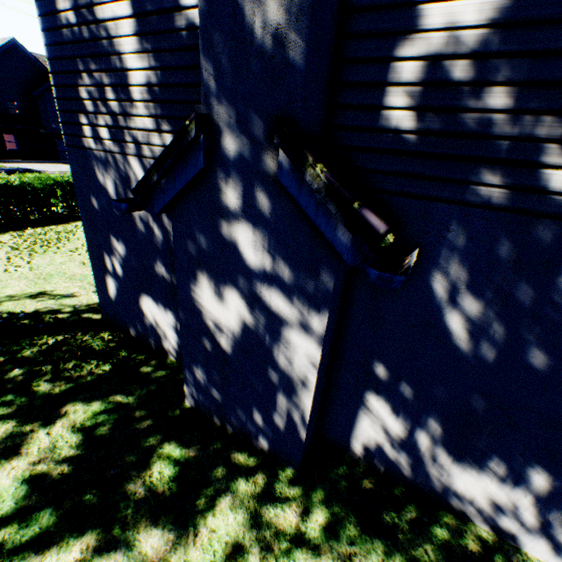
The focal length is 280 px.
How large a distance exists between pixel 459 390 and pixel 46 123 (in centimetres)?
4414

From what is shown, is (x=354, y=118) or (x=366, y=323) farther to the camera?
(x=366, y=323)

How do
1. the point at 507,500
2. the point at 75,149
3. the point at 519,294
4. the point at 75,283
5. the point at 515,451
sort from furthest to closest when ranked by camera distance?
1. the point at 75,283
2. the point at 75,149
3. the point at 507,500
4. the point at 515,451
5. the point at 519,294

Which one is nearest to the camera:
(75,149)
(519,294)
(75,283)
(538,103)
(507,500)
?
(538,103)

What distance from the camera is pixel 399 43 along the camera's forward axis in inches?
86.2

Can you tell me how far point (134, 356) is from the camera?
17.4 ft

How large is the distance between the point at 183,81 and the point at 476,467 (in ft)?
17.8

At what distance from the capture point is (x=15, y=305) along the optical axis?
6.49 metres

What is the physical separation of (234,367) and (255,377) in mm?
320

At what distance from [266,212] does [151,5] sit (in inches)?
109

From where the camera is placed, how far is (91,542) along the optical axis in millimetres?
2881

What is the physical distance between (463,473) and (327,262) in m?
2.97

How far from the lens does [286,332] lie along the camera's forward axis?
9.70 feet

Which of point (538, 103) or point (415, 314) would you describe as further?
point (415, 314)

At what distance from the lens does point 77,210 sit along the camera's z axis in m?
14.2

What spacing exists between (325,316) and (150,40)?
3.72 metres

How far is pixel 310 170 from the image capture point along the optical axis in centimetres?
207

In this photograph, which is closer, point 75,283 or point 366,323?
point 366,323

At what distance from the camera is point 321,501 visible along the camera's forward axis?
340 centimetres

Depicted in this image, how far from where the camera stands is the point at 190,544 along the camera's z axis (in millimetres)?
2932

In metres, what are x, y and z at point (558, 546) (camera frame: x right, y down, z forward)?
(2.90, 2.77, 2.93)

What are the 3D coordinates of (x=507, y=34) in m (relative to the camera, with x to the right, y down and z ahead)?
(1.54, -1.67, 1.90)

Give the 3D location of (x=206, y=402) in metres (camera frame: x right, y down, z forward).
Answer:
(-1.10, 1.81, 4.18)
